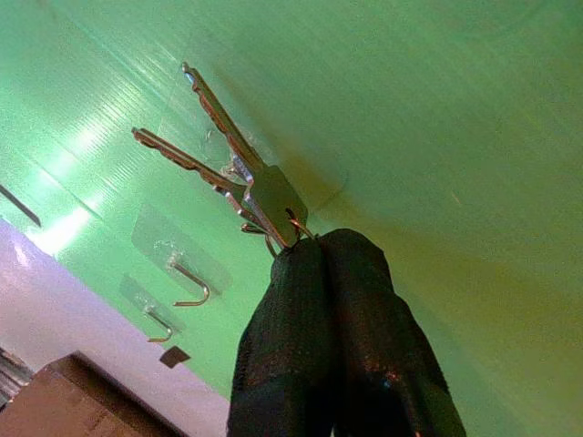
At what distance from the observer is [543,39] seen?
0.213ft

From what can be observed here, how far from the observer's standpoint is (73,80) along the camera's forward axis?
136mm

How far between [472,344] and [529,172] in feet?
0.22

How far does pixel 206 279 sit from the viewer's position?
0.620 ft

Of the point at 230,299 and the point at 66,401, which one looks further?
the point at 66,401

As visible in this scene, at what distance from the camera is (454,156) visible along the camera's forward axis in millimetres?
85

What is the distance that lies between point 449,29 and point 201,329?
0.22m

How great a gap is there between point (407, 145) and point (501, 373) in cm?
8.9

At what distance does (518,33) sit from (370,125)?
3.4 cm

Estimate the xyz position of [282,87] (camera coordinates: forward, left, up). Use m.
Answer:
(0.095, 0.002, 0.032)

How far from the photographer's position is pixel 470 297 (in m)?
0.11

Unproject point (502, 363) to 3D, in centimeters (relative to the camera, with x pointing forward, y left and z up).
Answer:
(12.0, -6.9, -4.9)

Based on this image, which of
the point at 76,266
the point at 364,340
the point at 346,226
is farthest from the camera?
the point at 76,266

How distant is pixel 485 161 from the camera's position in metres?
0.08

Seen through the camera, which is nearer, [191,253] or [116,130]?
[116,130]

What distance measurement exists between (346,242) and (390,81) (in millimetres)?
38

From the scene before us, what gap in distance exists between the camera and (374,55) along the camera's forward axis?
8.0 centimetres

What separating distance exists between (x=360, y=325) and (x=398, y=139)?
47 mm

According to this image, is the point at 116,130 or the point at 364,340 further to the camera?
the point at 116,130

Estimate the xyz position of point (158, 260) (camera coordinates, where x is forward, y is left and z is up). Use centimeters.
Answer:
(20.6, 7.4, -2.6)

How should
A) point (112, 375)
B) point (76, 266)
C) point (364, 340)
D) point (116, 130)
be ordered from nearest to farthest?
1. point (364, 340)
2. point (116, 130)
3. point (76, 266)
4. point (112, 375)

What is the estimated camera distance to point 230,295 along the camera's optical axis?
18.7cm

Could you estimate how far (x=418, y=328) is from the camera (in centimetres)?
6.7
